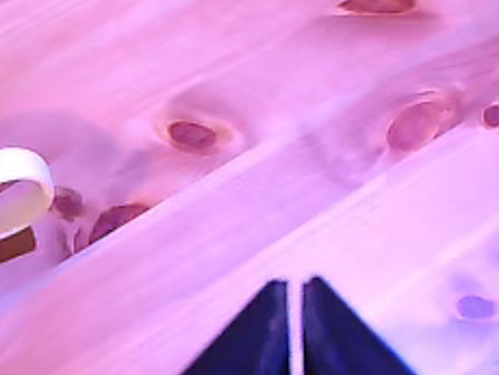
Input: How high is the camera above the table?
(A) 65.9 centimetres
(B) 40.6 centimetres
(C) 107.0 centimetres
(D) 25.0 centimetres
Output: (B) 40.6 centimetres
